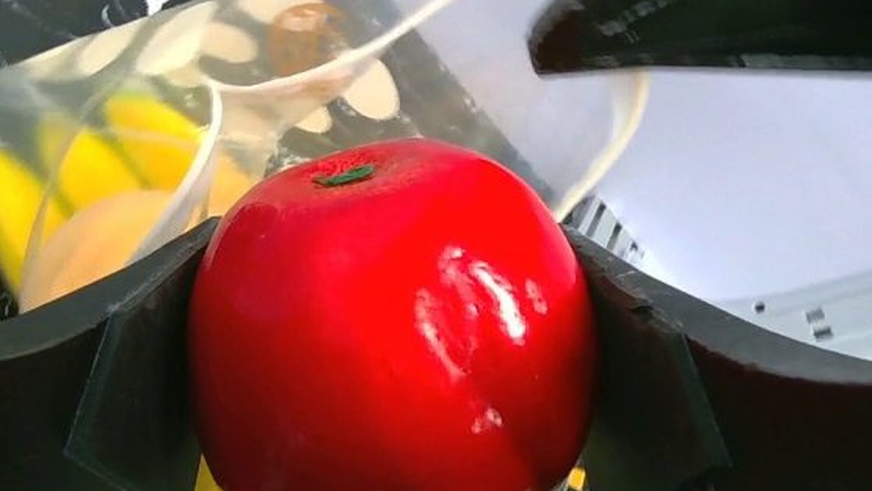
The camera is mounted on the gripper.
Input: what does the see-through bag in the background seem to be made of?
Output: it looks like it's made of clear plastic.
Input: Fingertips: closer than 4 centimeters to the red fruit near <392, 333>? (yes/no)
Output: No
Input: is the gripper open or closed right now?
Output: it's partly open, with its jaws closed around a red apple-like object.
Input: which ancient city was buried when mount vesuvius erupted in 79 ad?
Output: pompeii, along with herculaneum
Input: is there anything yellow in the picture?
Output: yes, on the left side
